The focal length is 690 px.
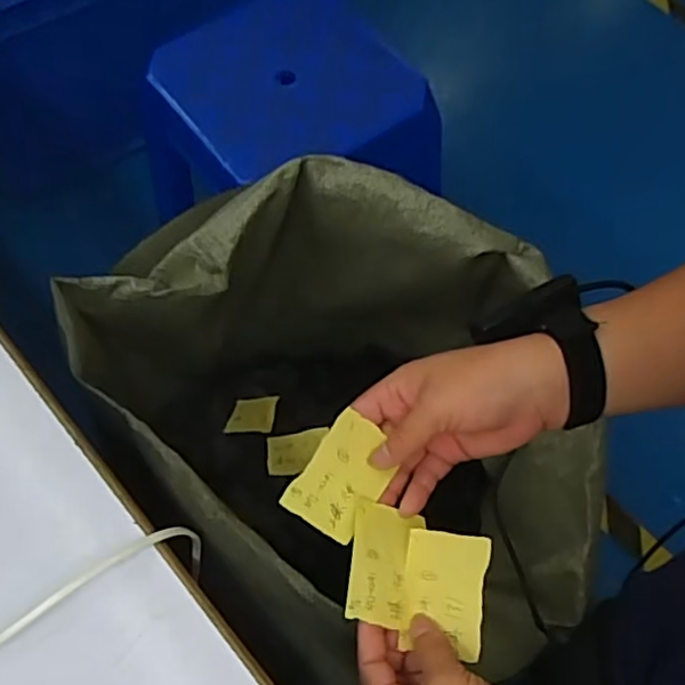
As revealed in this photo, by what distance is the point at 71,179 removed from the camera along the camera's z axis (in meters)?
1.311

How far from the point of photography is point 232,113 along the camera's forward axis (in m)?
0.828

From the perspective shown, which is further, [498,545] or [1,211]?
[1,211]

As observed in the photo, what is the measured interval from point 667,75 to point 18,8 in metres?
1.222

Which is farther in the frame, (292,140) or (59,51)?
(59,51)

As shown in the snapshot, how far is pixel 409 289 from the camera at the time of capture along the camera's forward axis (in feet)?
2.357

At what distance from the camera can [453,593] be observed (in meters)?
0.406

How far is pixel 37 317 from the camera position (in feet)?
4.258

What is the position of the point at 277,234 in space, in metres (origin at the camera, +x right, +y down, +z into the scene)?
(-0.060, -0.095, 0.691)

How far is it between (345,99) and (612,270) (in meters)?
0.929

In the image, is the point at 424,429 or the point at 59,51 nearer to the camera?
the point at 424,429

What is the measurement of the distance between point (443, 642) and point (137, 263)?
18.90 inches

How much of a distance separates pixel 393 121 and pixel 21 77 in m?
0.674

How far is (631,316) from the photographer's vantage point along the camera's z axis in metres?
0.408

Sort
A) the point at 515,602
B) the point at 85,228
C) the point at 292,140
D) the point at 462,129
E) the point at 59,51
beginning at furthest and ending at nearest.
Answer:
the point at 462,129 > the point at 85,228 > the point at 59,51 > the point at 292,140 > the point at 515,602

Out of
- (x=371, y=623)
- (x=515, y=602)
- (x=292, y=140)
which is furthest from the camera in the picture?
(x=292, y=140)

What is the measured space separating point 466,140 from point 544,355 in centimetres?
120.3

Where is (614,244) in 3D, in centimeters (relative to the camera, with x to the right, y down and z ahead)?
(59.6, -19.8, 158.1)

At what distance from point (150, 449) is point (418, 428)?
0.229m

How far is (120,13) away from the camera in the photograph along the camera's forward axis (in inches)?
48.32

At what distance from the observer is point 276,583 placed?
18.99 inches

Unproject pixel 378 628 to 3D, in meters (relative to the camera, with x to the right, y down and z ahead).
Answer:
(0.022, 0.172, 0.391)

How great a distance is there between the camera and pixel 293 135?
83.1cm
